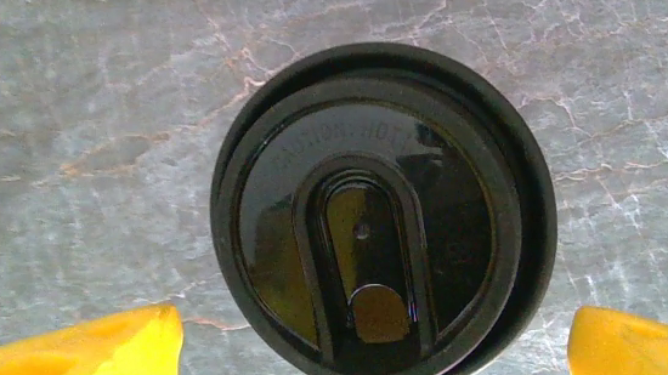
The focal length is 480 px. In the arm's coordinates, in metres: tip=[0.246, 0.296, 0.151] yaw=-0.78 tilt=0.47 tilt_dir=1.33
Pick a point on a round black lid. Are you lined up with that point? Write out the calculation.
Round black lid: pixel (385, 210)
Where the gripper would land: (393, 303)
Gap right in the image ≈ -0.002 m
Gap up in the image ≈ 0.022 m
Image right, in the arm's axes = (cos(yaw), sin(yaw)) = (cos(-0.78), sin(-0.78)) = (0.711, -0.703)
Image up, in the arm's axes = (-sin(yaw), cos(yaw)) = (0.703, 0.711)
Move = gap right * image right + gap up * image up = -0.002 * (0.711, -0.703) + 0.022 * (0.703, 0.711) = (0.014, 0.017) m
Target = tip + move = (0.246, 0.296) + (0.014, 0.017) = (0.260, 0.313) m
Length of the move = sqrt(0.014^2 + 0.017^2) = 0.022 m
Lined up (within 0.02 m)? 0.022 >= 0.02, so no
